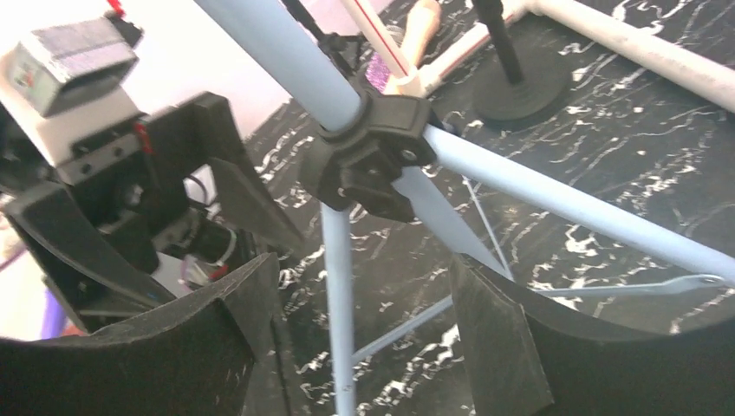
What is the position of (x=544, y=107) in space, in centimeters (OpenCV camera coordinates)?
(18.6, -11.1, 39.5)

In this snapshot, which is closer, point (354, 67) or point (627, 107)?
point (627, 107)

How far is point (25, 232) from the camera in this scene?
6.70 inches

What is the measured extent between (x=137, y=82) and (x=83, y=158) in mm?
595

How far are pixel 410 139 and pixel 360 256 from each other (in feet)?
1.098

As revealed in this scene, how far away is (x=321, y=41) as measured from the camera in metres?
0.565

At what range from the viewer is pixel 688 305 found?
0.877ft

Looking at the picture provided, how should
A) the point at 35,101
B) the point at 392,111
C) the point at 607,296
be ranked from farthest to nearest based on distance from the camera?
the point at 607,296, the point at 35,101, the point at 392,111

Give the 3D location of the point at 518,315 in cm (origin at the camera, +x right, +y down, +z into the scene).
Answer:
(3.3, 2.3, 8.3)

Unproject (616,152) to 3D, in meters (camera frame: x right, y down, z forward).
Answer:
(0.231, -0.056, 0.345)

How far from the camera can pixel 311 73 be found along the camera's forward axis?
0.414 feet

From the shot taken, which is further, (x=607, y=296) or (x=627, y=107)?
(x=627, y=107)

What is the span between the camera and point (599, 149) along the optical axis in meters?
0.355

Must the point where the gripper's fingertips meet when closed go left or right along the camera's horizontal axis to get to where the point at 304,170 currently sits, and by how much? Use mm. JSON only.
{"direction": "left", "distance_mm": 24}

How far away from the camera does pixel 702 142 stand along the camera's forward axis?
0.310 m

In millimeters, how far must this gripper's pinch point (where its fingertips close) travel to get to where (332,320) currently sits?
75

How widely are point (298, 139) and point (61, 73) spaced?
50.1 centimetres

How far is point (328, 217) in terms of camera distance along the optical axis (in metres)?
0.168

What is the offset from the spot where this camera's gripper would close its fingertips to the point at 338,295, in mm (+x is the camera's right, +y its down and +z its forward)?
(-14, 24, 47)

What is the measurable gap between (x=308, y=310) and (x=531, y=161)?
1.015 ft

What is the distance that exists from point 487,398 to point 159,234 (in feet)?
0.798

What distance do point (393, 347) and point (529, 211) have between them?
0.190 metres

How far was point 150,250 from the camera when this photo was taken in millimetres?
249

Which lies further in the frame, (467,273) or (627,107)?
(627,107)

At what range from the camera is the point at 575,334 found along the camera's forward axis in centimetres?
6.6

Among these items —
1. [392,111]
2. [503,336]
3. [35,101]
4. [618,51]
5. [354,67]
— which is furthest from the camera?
[354,67]

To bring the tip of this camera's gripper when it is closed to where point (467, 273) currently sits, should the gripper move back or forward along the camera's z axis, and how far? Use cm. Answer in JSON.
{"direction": "back", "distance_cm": 2.7}
